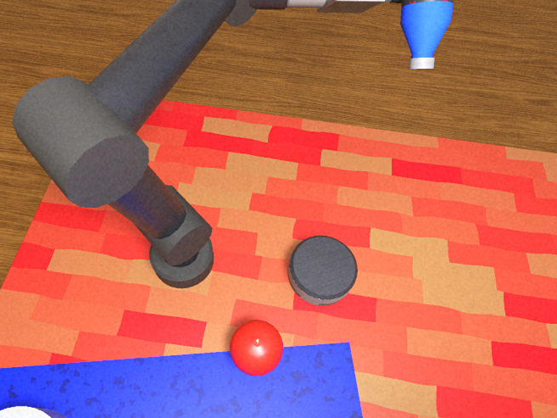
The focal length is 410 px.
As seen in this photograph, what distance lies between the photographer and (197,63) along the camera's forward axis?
195.0cm

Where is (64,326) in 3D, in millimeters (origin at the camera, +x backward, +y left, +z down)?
(-476, 259, 143)

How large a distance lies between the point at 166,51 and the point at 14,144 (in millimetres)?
1672

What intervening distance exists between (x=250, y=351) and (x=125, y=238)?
0.235 meters

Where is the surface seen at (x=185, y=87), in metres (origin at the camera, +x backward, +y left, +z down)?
(-1.867, 0.434, -0.561)

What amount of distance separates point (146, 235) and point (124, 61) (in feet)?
0.619

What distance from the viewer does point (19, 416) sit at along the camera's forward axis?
386 mm

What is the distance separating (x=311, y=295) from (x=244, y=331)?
94 millimetres

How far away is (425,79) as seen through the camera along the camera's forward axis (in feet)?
6.584

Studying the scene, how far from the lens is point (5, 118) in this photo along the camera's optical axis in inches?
67.17

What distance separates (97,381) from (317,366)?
0.831 feet

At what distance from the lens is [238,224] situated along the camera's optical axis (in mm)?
562

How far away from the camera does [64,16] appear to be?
6.705ft

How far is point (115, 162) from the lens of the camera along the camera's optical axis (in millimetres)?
255

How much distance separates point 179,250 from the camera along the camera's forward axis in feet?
1.366

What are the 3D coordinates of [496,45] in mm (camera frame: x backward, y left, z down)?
(-2166, -1123, -845)

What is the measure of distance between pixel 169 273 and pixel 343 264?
21.3cm

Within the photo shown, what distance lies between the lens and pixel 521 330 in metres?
0.522
